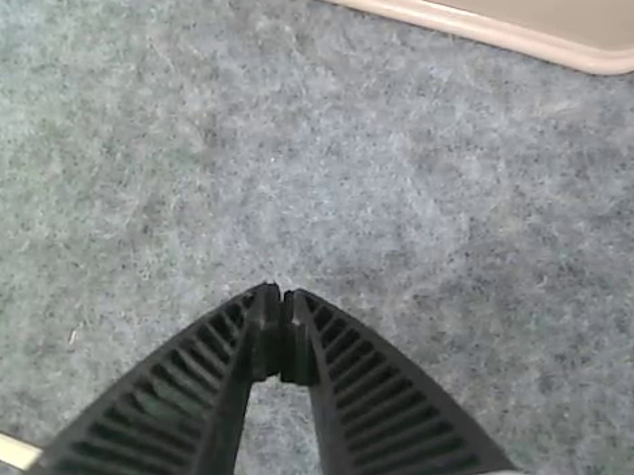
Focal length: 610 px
* **the spot at x=335, y=54 vs the spot at x=408, y=351 depth delta:** 2.7 cm
* **the spot at x=154, y=14 vs the spot at x=510, y=242 depth delta:** 3.4 cm
* **the spot at x=194, y=183 vs the spot at x=629, y=353 depth delta:** 2.6 cm
